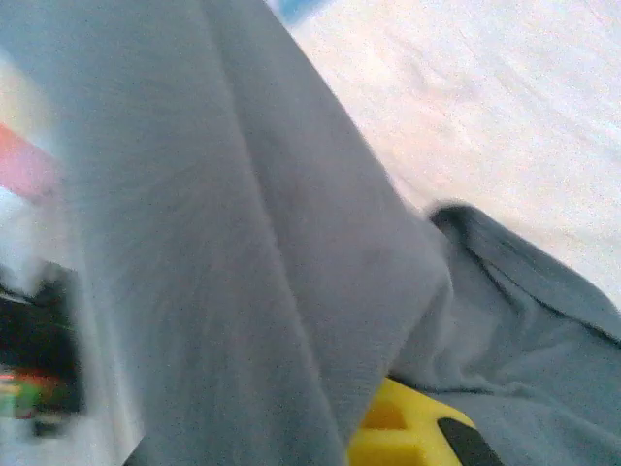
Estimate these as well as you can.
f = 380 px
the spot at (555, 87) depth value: 0.347m
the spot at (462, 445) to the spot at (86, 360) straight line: 0.441m
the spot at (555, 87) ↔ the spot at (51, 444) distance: 0.590m
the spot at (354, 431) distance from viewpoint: 0.062m
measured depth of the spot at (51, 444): 0.373m
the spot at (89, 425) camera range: 0.363m
